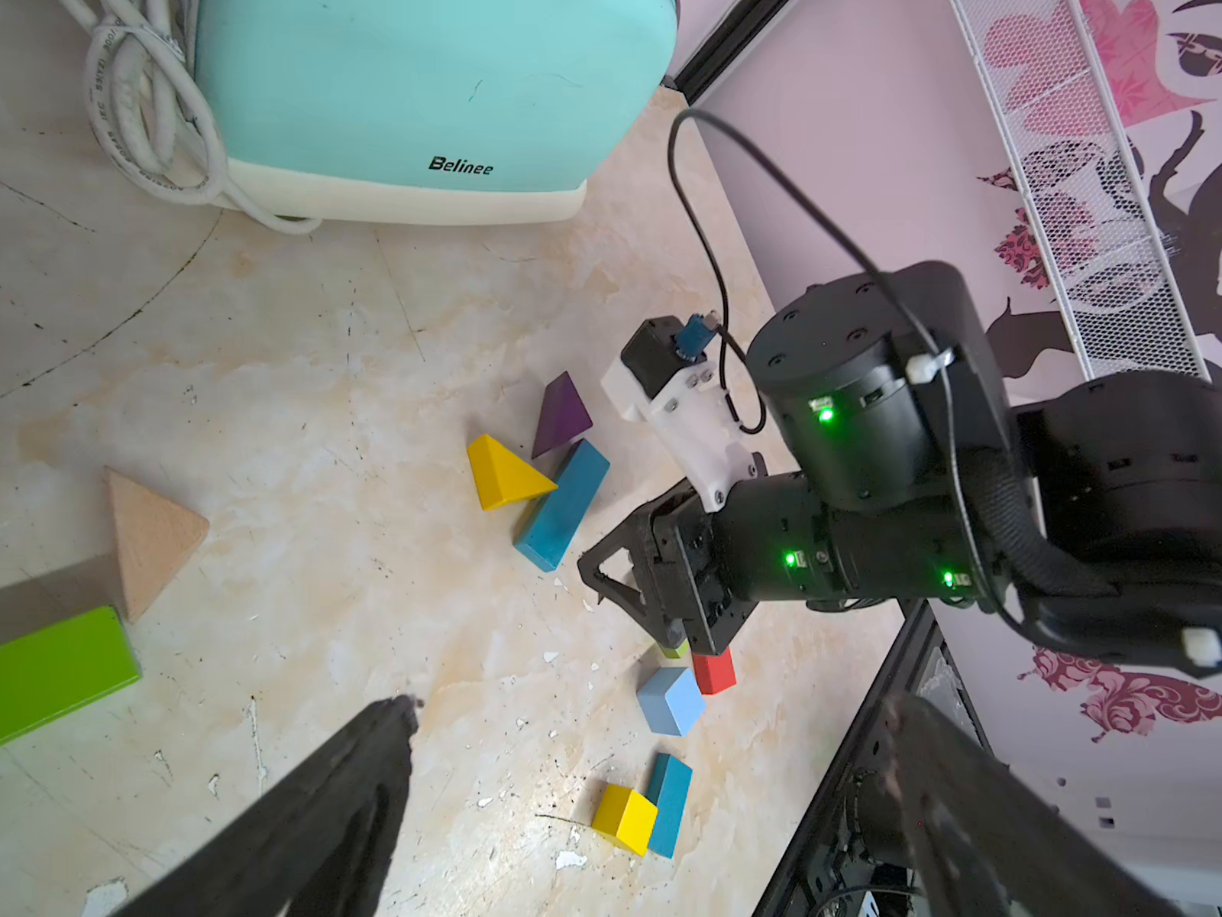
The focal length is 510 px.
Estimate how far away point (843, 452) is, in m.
0.17
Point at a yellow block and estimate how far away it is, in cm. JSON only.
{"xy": [628, 813], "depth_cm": 30.6}
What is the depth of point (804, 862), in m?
0.41
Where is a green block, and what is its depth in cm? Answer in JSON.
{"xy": [58, 663], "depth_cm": 17.6}
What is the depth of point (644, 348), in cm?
25.5
